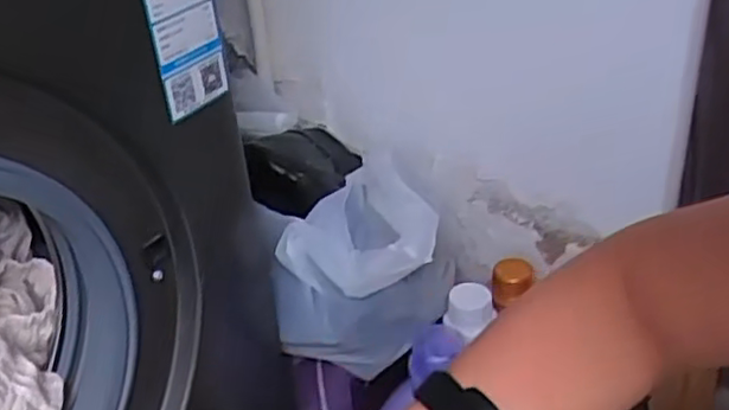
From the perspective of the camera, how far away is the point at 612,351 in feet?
1.323

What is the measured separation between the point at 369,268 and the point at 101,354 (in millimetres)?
252

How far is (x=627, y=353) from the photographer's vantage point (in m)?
0.402

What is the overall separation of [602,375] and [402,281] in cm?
33.8

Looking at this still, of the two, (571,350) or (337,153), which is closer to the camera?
(571,350)

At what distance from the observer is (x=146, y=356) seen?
61.7 cm

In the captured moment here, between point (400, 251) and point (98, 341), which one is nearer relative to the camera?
point (98, 341)

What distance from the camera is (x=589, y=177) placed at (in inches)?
33.21

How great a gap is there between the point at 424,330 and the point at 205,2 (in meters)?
0.371

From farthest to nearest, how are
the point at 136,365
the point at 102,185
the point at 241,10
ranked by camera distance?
the point at 241,10 → the point at 136,365 → the point at 102,185

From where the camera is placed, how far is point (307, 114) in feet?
3.279

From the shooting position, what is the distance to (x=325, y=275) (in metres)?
0.705

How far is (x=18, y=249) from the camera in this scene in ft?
2.302

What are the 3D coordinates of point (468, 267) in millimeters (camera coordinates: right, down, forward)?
(137, 82, 1002)

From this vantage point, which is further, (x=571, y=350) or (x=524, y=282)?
(x=524, y=282)

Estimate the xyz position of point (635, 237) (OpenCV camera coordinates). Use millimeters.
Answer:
(146, 18, 413)

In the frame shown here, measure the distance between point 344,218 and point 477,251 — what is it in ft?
1.003

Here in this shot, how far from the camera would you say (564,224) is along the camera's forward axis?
2.865 ft

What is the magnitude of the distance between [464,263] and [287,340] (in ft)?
1.088

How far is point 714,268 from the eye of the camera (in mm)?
385

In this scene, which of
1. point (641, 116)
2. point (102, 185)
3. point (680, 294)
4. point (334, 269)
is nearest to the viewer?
point (680, 294)

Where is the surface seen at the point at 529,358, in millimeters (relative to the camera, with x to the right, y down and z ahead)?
(88, 82, 410)

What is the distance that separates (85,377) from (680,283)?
0.427 metres
